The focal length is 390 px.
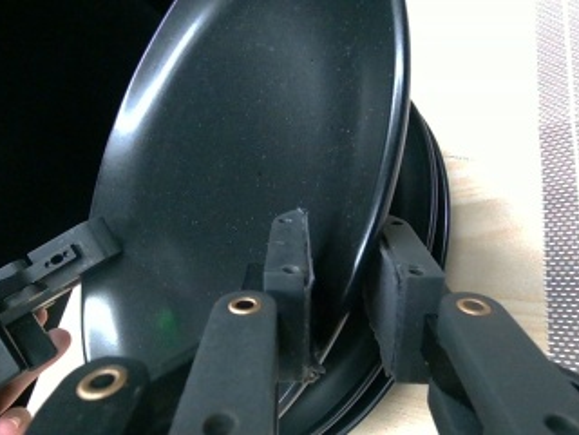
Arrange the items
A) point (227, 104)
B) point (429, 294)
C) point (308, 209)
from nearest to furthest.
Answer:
point (429, 294) → point (308, 209) → point (227, 104)

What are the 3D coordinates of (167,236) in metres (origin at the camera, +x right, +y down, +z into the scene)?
(-0.064, 0.010, 0.209)

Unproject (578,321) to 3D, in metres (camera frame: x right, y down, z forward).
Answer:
(0.098, 0.035, 0.129)

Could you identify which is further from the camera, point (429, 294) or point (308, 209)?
point (308, 209)

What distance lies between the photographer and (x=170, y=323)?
187 mm

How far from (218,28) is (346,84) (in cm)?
12.2

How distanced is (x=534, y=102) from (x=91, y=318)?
9.75 inches

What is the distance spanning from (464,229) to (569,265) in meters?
0.042

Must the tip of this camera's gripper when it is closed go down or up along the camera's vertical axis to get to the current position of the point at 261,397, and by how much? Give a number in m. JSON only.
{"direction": "down", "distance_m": 0.017}

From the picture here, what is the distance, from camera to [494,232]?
0.160m

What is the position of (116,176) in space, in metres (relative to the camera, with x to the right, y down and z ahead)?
(-0.105, -0.025, 0.242)

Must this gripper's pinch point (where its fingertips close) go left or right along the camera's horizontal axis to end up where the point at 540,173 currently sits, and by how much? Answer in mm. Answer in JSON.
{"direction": "right", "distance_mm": 89}

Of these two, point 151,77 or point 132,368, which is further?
point 151,77

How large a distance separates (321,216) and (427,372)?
57 millimetres

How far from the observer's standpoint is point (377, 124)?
91mm

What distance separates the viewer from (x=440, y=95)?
207mm

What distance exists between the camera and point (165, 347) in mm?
183

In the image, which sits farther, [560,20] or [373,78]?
[560,20]

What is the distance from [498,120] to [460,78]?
0.123 feet

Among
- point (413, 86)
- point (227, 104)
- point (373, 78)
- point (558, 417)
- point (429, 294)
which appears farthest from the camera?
point (413, 86)

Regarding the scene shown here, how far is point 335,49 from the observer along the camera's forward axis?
13.3 cm

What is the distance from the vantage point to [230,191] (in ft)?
0.609

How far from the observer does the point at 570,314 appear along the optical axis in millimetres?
131

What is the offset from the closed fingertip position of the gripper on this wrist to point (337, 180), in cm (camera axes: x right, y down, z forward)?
(0.1, -1.7, 0.4)

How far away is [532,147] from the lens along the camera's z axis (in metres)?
0.161

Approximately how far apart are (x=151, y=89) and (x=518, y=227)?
0.696ft

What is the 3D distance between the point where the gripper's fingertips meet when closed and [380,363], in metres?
0.049
